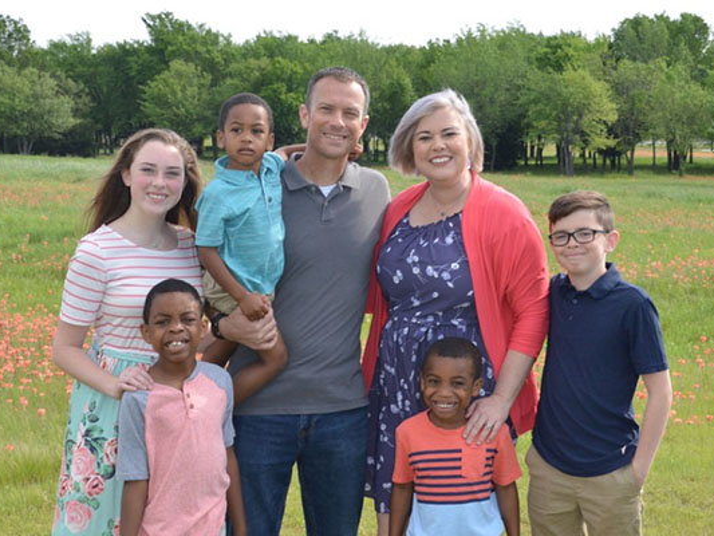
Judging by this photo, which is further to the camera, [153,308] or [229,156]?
[229,156]

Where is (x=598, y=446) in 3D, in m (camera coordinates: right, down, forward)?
(1.12, 0.83, 3.71)

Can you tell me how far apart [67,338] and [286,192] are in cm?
125

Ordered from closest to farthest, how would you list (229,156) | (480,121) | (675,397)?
(229,156), (675,397), (480,121)

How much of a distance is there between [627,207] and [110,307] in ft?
87.7

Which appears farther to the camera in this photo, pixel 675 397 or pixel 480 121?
pixel 480 121

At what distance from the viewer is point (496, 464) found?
369 cm

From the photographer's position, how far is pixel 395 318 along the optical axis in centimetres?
395

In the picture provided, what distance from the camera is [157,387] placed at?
343cm

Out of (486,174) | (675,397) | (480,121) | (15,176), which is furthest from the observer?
(480,121)

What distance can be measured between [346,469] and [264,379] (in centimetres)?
66

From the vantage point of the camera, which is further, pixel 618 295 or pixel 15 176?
pixel 15 176

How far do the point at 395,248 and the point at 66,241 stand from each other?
558 inches

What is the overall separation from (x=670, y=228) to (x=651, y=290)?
8850 mm

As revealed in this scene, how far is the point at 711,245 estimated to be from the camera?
1830 cm

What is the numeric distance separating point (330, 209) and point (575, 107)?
205 ft

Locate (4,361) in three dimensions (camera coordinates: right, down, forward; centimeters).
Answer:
(-379, 100, 864)

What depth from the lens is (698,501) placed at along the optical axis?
5.90 meters

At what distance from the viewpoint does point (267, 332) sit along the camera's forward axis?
3.74 metres

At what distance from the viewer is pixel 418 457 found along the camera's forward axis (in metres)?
3.65

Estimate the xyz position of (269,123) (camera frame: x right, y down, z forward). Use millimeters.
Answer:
(-453, -750, 4168)

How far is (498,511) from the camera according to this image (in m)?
3.73

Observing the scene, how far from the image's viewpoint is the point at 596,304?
3701 mm
